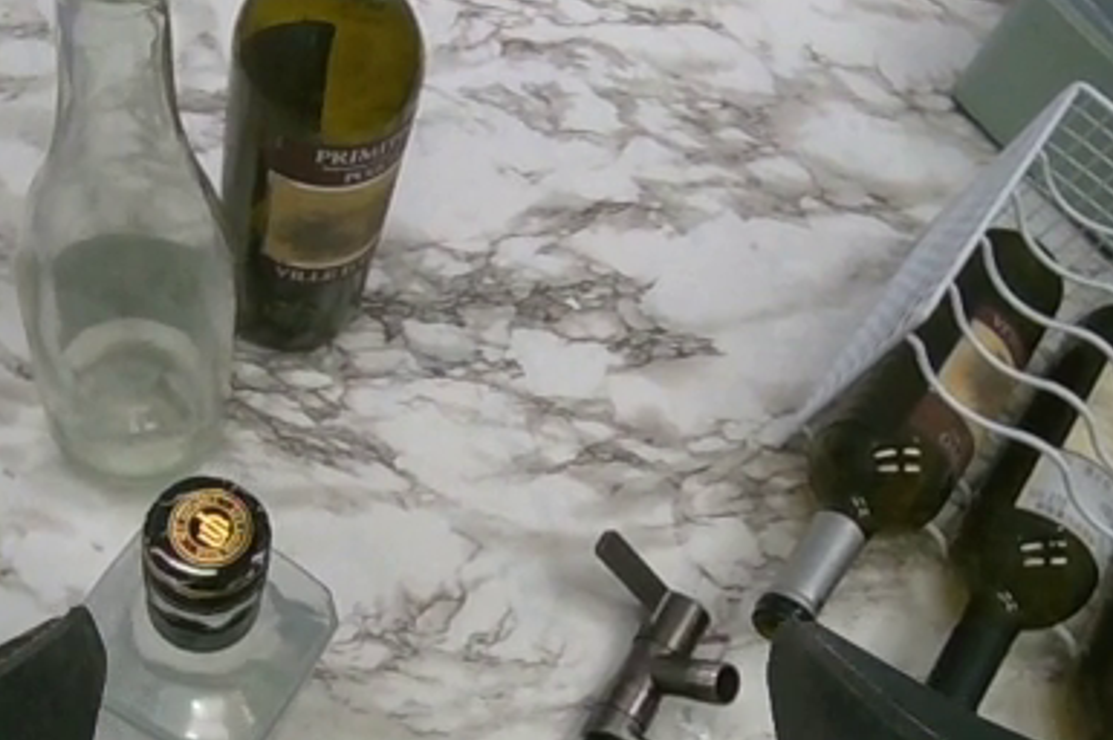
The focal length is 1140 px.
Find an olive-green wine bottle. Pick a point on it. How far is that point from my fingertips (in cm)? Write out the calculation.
Where the fingertips would meet: pixel (435, 646), depth: about 14.9 cm
Olive-green wine bottle: pixel (1033, 553), depth: about 57.1 cm
Forward = object depth - fingertip depth = 57.1 - 14.9 = 42.2 cm
Right of the fingertips: about 28.4 cm
Down from the fingertips: about 0.7 cm
Distance = sqrt(forward^2 + right^2 + down^2) = sqrt(42.2^2 + 28.4^2 + 0.7^2) = 50.9 cm
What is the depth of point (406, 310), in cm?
61.2
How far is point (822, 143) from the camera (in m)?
0.736
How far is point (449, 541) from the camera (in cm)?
56.9
